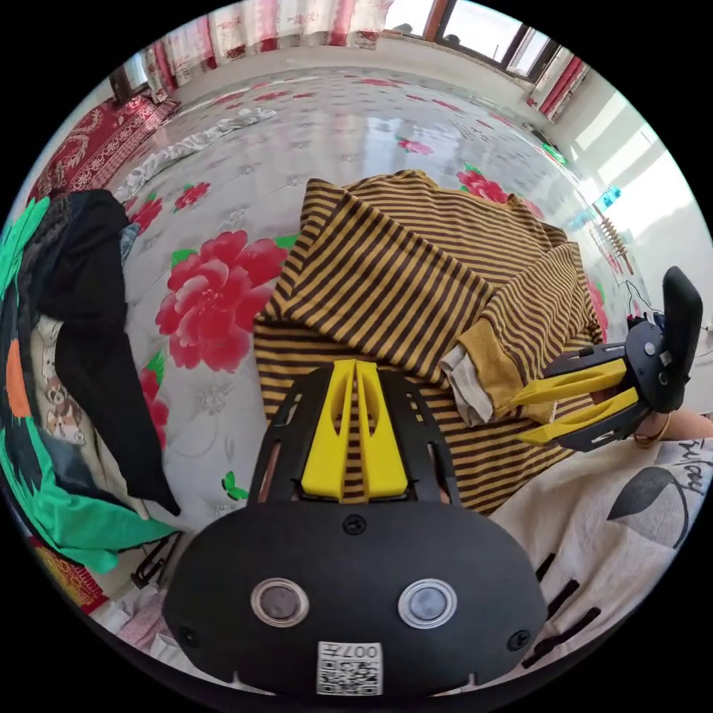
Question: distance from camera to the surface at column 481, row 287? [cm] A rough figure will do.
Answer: approximately 23 cm

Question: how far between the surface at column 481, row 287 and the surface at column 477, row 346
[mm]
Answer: approximately 88 mm

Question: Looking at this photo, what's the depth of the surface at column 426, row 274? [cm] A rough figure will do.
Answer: approximately 23 cm

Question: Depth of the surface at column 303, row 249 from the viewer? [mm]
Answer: approximately 200 mm

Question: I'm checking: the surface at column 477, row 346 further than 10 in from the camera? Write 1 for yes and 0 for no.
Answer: 0

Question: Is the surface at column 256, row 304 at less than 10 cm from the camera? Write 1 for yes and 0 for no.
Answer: 0

